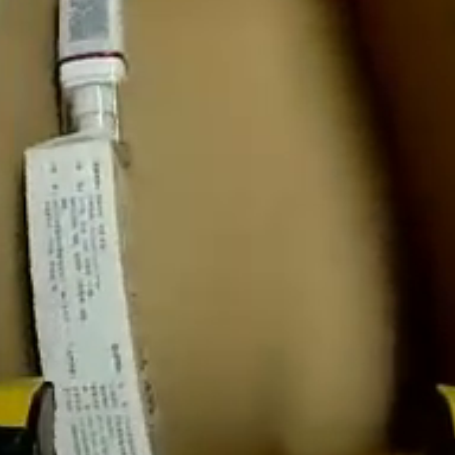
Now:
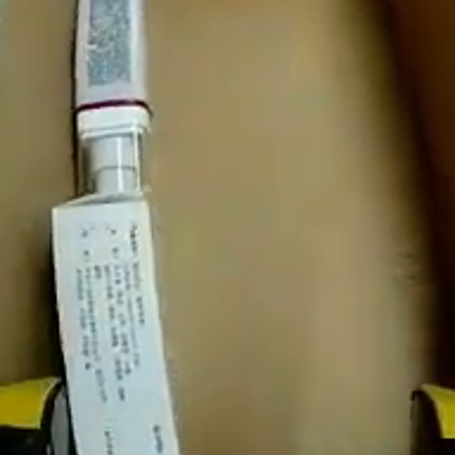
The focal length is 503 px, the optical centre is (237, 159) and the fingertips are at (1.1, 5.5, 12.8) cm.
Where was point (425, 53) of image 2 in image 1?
[377, 14]
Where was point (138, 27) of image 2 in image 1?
out of view
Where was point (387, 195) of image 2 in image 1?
[348, 154]
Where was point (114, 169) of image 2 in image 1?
[95, 114]
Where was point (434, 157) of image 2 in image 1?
[392, 118]
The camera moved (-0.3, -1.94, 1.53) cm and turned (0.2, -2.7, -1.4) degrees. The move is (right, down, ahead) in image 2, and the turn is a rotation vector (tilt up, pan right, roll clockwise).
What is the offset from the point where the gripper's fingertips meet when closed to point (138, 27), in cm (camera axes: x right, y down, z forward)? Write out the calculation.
Same point in image 1: out of view, so can't triangulate
Depth by eye ≈ 19.3 cm
Right of the camera ≈ -4.0 cm
Down from the camera ≈ -5.3 cm
From the fingertips = (right, down, depth) - fingertips = (-4.0, -5.3, 19.3) - (1.1, 5.5, 12.8) = (-5.1, -10.8, 6.5) cm
Is that point where the fingertips would close? no
